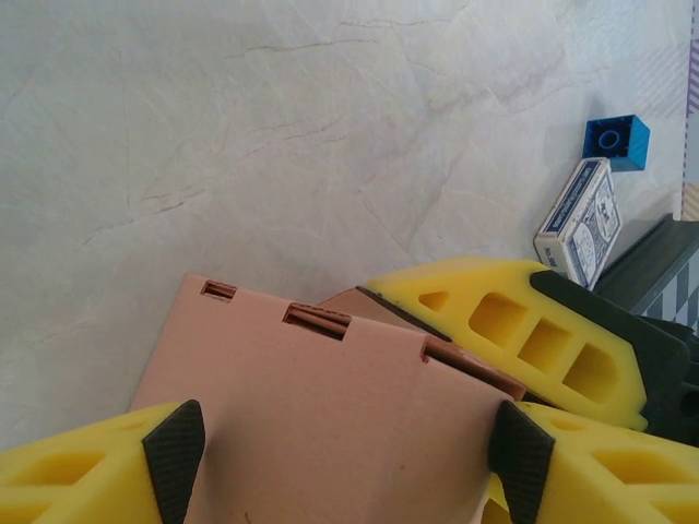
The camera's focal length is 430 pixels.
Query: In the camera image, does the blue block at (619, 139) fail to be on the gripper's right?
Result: no
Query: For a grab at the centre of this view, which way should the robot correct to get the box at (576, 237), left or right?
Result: right
